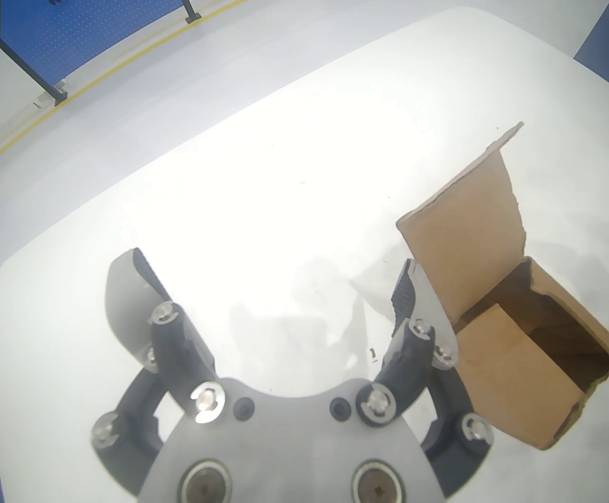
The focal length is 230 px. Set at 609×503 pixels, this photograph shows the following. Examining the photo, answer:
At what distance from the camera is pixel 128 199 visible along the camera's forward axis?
0.334m

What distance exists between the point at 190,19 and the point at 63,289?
2832 mm

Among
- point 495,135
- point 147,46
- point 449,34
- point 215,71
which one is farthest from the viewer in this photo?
point 147,46

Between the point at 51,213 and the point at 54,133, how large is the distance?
976mm

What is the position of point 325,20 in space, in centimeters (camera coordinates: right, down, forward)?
(22.6, -172.7, 159.4)

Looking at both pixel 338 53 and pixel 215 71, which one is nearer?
pixel 338 53

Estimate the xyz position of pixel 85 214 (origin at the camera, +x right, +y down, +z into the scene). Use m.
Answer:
(-0.330, -0.058, 0.341)

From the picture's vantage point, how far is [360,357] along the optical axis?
0.677 ft

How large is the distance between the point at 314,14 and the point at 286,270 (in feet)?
7.696

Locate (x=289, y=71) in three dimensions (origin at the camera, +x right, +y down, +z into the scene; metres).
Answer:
(-0.038, -1.177, 1.446)

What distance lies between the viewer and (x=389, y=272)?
0.751 ft

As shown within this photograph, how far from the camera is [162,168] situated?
344 mm

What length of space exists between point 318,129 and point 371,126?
7.1cm

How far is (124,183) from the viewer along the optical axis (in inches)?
13.72

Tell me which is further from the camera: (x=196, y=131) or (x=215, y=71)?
(x=215, y=71)

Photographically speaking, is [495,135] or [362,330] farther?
[495,135]

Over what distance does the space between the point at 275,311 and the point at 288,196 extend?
138 mm

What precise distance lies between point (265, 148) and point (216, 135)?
0.094m

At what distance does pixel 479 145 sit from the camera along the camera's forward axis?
0.858ft

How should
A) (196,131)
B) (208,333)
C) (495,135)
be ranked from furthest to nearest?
(196,131), (495,135), (208,333)

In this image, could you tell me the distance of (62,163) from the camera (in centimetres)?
159.7

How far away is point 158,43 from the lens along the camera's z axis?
6.434 ft

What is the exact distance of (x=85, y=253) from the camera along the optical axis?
311mm
